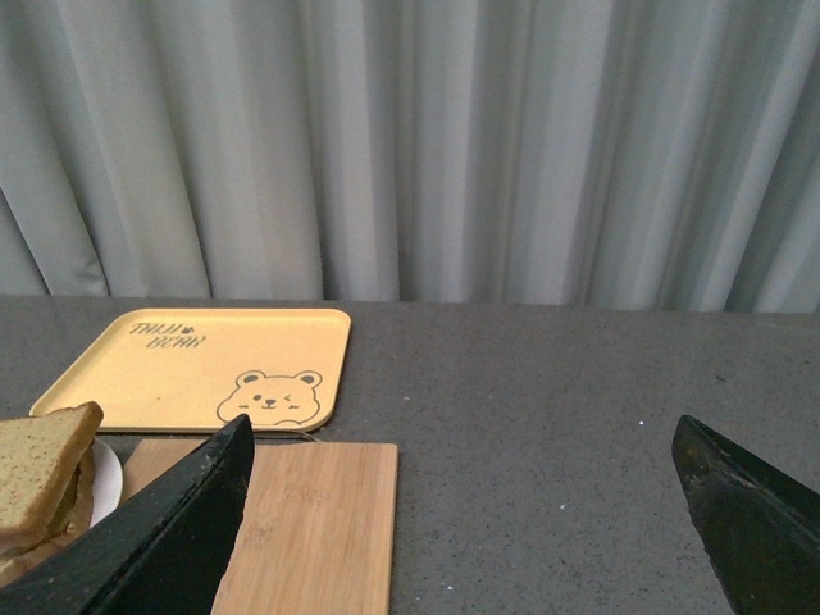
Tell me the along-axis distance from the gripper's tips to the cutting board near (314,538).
6.6 inches
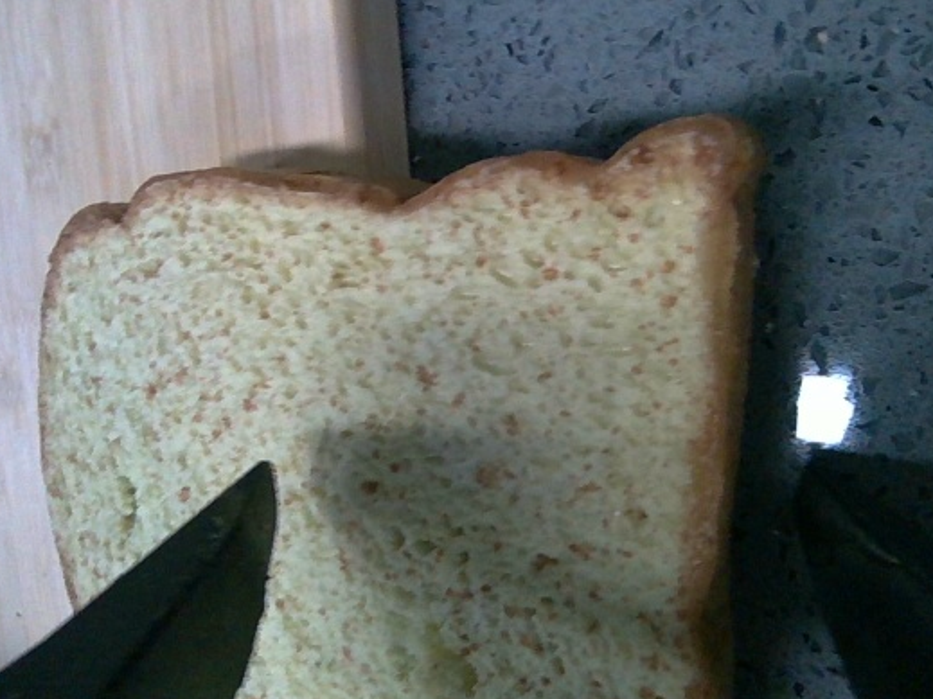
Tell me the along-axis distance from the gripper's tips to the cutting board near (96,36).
3.4 inches
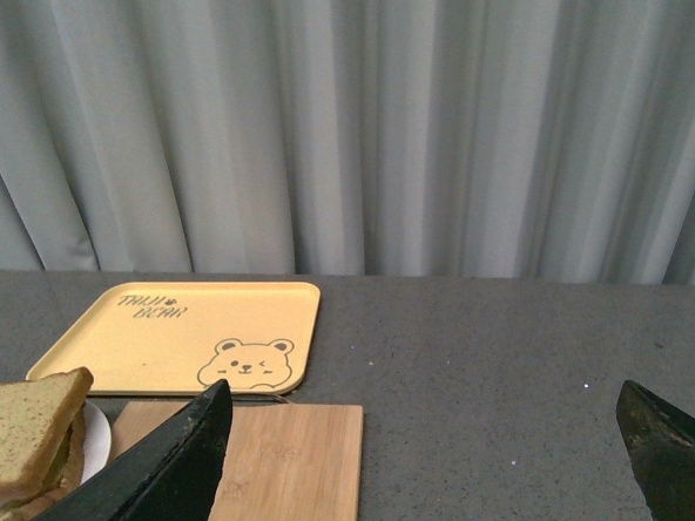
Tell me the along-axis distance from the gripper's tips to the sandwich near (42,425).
7.1 inches
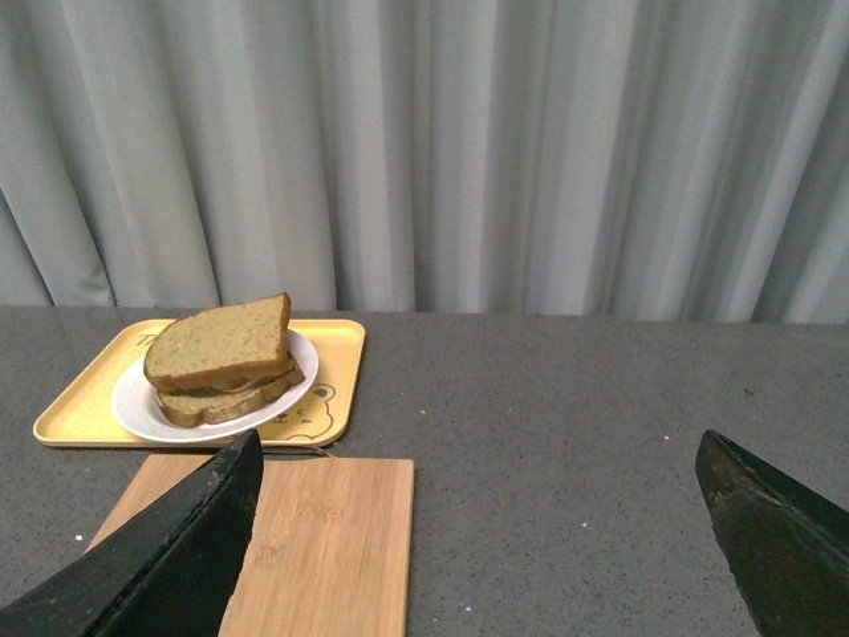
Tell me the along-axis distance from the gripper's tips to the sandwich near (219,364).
13.0 inches
